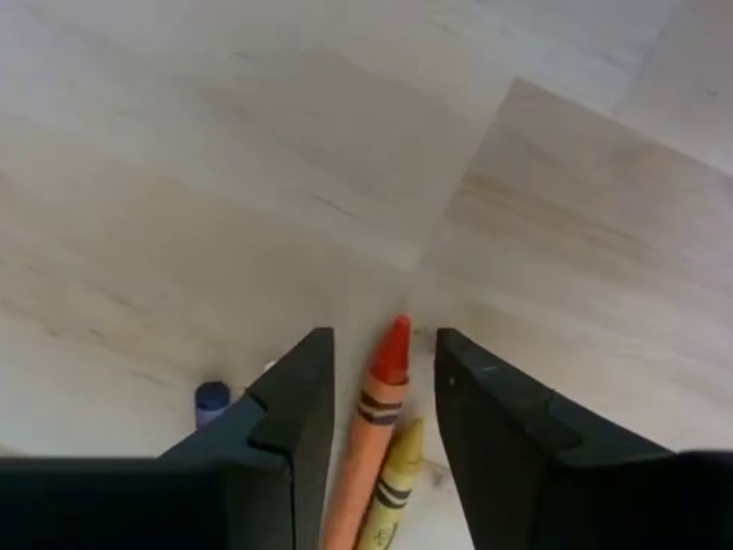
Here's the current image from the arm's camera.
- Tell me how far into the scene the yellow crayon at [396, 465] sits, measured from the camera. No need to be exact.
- 12 cm
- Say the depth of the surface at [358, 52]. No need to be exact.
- 9 cm
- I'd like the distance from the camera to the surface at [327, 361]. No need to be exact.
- 9 cm
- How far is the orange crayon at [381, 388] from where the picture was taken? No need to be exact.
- 11 cm
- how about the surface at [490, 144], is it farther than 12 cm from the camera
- Nope
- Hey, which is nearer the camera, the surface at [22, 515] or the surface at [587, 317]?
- The surface at [22, 515]
